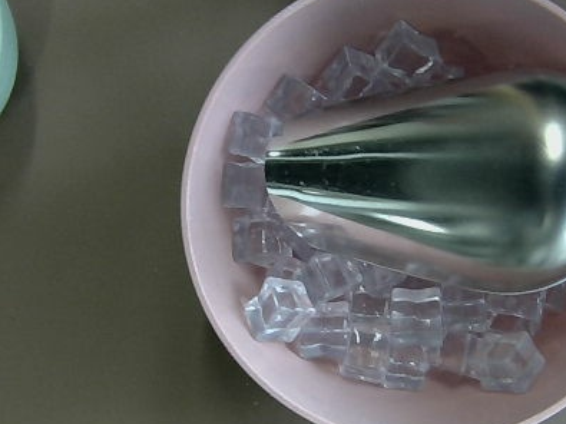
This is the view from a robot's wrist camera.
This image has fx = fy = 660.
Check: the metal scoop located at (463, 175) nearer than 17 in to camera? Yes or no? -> yes
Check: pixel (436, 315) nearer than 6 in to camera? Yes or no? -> no
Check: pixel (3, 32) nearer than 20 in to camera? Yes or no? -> yes
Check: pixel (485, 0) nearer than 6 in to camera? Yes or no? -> no
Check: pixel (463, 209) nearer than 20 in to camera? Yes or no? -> yes
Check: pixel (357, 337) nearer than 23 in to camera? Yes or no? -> yes
